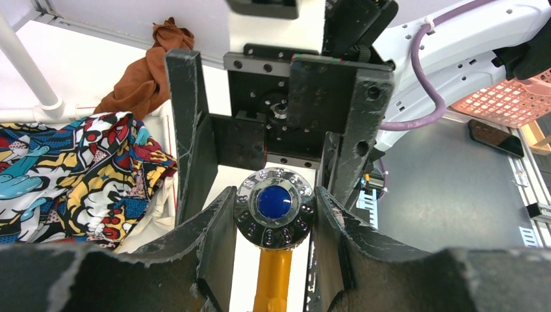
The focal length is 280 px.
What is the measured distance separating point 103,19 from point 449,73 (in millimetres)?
780

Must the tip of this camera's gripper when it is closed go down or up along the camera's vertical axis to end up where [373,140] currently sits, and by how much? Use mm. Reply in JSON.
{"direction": "up", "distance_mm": 28}

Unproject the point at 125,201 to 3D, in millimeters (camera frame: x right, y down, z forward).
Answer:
(-234, 68, 426)

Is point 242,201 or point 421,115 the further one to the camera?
point 421,115

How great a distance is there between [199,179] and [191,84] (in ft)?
0.206

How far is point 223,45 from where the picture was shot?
2.370 ft

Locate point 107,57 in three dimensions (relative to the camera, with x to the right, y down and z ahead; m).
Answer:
(-0.384, -0.222, 0.622)

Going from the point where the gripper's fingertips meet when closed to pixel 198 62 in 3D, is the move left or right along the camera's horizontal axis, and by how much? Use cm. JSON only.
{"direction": "left", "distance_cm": 4.7}

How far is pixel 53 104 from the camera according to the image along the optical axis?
480mm

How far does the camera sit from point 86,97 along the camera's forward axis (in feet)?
1.822

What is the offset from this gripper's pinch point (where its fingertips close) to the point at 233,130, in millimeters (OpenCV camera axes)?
(-32, -38, 61)

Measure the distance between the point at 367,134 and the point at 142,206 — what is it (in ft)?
1.244

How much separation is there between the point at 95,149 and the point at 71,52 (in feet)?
1.063

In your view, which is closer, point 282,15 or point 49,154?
point 282,15

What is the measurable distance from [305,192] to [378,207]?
47.5cm

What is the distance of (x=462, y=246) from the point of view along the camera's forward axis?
1.814 feet

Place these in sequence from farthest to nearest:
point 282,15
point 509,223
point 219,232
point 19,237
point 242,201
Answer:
point 509,223, point 19,237, point 282,15, point 242,201, point 219,232

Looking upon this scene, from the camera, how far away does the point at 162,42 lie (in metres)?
0.636

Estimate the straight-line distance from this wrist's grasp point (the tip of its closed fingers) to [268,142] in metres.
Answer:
0.084

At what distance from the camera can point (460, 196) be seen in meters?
0.624

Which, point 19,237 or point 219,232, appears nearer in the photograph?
point 219,232

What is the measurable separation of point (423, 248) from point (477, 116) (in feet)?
1.511

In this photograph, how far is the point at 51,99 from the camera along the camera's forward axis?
1.543 feet

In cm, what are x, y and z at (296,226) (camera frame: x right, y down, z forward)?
(0.6, 2.3, 9.2)

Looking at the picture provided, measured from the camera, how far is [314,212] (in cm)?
13.5

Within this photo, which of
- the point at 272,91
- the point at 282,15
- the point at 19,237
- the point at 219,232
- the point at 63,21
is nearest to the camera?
the point at 219,232

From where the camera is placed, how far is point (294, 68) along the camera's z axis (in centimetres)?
17.0
